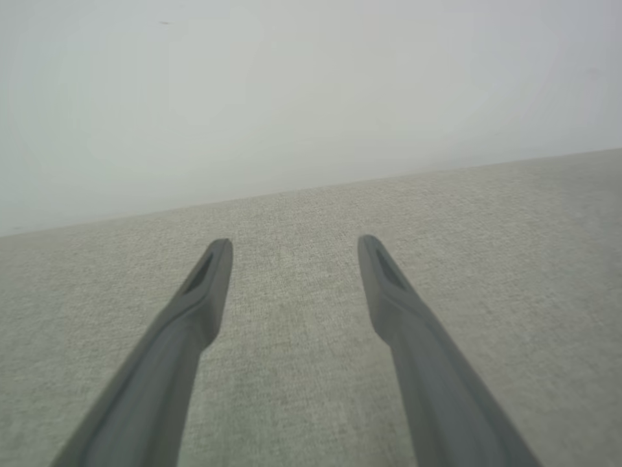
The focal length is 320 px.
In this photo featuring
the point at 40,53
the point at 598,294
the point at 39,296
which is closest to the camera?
the point at 598,294

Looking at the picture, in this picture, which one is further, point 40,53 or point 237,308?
point 40,53

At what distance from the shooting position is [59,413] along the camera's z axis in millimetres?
130

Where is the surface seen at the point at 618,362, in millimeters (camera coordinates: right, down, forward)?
(135, 57, 134)

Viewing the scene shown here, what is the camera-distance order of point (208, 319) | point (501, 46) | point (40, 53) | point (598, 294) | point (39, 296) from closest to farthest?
point (208, 319) < point (598, 294) < point (39, 296) < point (40, 53) < point (501, 46)

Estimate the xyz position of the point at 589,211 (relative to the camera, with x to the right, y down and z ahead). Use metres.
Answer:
(0.220, -0.017, 0.243)

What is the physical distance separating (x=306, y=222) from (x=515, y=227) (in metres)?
0.155

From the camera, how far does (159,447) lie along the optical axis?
2.51 inches

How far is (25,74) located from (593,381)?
0.564 metres

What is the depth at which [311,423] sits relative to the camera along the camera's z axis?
12.3 centimetres

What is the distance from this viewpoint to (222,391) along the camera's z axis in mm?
135

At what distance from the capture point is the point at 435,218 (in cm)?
24.6

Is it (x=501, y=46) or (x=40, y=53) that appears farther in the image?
(x=501, y=46)

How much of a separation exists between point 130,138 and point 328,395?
420 millimetres

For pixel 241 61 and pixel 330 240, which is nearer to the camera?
pixel 330 240

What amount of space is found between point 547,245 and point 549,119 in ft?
1.476

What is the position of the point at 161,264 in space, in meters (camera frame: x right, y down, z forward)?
(-0.101, 0.021, 0.217)

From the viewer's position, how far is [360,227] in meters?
0.242

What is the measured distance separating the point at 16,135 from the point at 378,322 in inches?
20.24

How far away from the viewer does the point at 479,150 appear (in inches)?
20.65

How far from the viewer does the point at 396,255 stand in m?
0.207

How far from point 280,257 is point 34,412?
0.141m

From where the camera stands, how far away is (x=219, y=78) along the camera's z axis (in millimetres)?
399
